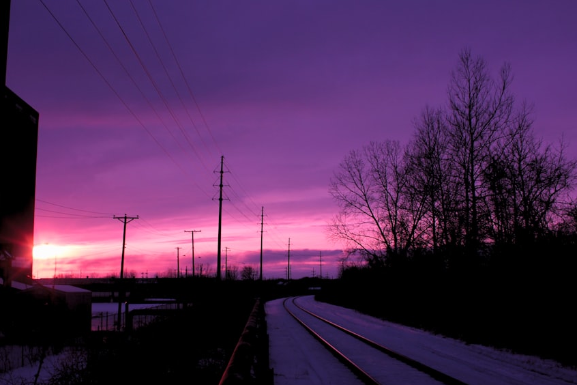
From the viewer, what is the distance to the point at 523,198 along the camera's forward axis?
73.8ft

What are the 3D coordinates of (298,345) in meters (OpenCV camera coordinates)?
(0.33, 5.32, 15.17)

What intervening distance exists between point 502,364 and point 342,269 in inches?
1789

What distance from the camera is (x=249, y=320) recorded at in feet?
39.5

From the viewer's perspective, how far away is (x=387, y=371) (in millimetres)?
10176

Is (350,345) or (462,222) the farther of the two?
(462,222)

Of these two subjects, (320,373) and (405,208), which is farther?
(405,208)

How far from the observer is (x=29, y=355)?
17.3 meters

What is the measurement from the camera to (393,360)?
458 inches

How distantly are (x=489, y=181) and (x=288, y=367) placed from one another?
56.1 ft

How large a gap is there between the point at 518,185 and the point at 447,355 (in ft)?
42.5

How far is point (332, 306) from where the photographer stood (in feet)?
151

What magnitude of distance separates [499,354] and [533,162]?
13270mm

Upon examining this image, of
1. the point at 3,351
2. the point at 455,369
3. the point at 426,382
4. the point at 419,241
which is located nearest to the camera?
the point at 426,382

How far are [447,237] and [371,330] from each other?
7597mm

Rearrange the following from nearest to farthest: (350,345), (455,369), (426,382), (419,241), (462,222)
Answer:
(426,382)
(455,369)
(350,345)
(462,222)
(419,241)

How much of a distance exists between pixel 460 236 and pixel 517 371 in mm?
13438

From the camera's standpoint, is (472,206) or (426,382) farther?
(472,206)

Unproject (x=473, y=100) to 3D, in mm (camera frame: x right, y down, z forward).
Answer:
(10449, -5215, 25716)

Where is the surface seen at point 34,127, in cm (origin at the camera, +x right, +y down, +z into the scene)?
(-1543, -391, 2566)

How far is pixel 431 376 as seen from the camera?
9.44 m

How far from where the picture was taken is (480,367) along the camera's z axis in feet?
36.0

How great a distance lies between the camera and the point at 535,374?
10225mm
